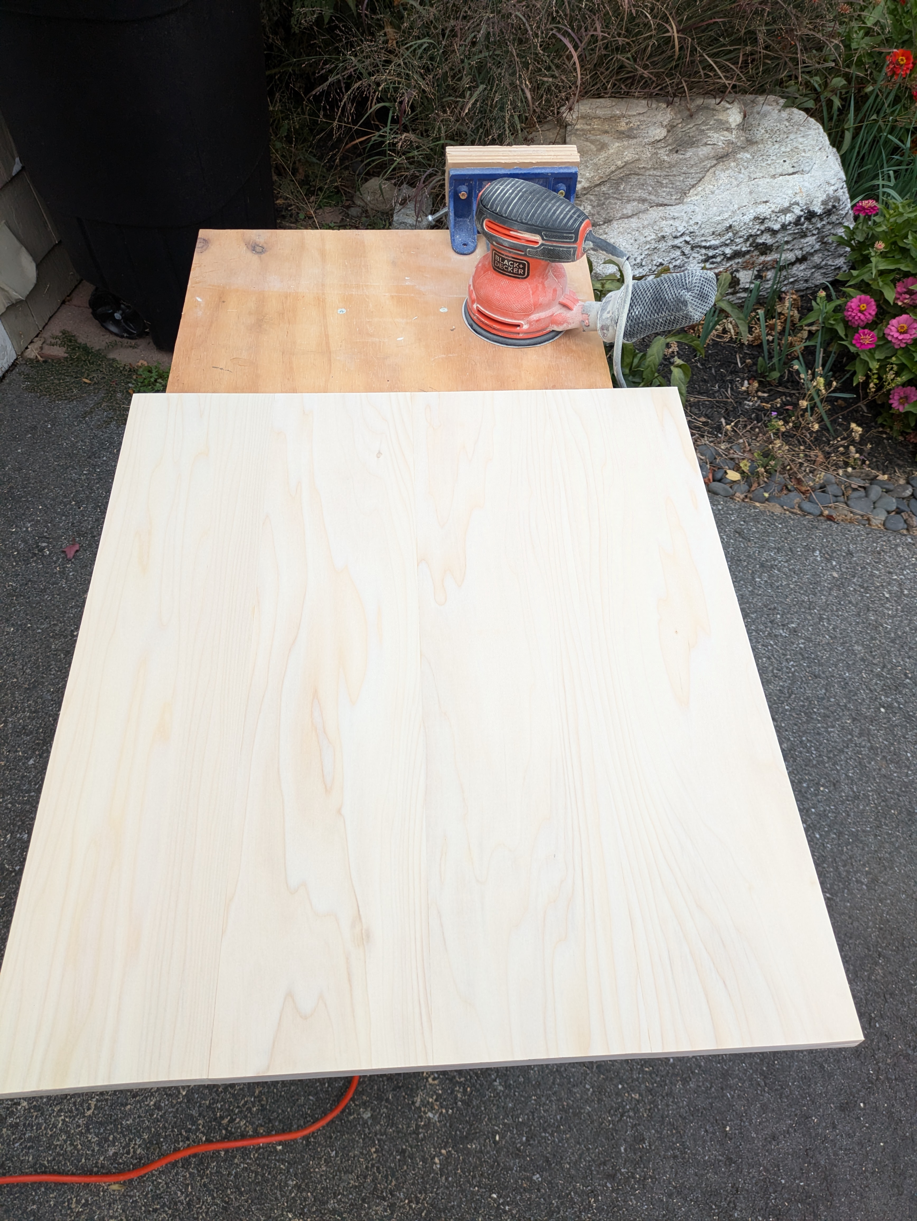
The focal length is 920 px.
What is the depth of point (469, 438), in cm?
107.8
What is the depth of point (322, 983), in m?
0.773
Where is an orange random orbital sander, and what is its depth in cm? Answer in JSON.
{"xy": [543, 288], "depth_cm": 117.6}
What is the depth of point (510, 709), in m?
0.898
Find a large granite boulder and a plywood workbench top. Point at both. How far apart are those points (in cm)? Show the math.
Large granite boulder: pixel (712, 187), depth ≈ 187.3 cm
Plywood workbench top: pixel (355, 318), depth ≈ 124.5 cm
Gap across the image ≈ 80.0 cm
Depth gap = 187.3 − 124.5 = 62.8 cm
Total distance = √(gap across the image² + depth gap²) = √(80.0² + 62.8²) = 101.7 cm
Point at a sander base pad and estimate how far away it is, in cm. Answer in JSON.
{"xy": [506, 338], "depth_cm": 121.5}
